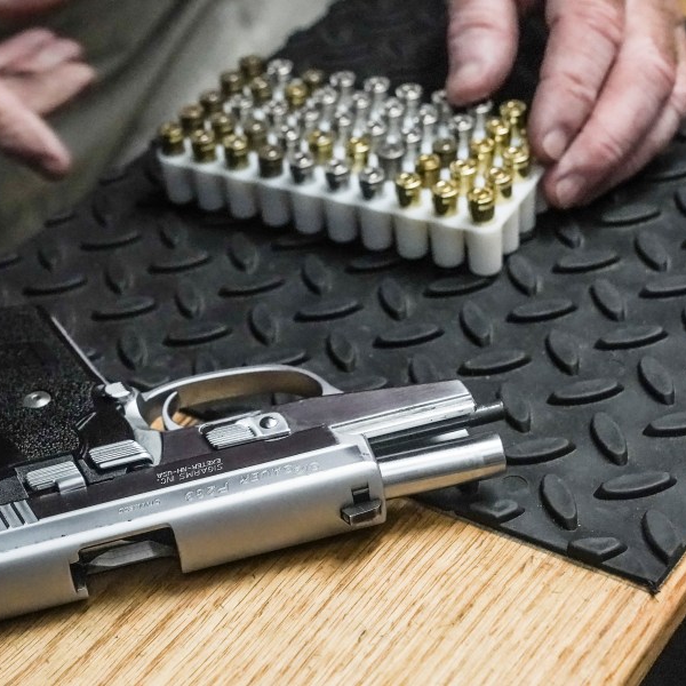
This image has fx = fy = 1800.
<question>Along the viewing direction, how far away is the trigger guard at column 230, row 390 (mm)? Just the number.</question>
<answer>530</answer>
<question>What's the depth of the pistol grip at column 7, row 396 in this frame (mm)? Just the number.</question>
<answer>515</answer>
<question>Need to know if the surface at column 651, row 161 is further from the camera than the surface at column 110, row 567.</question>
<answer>Yep</answer>
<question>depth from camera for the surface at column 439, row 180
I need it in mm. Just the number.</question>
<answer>588</answer>
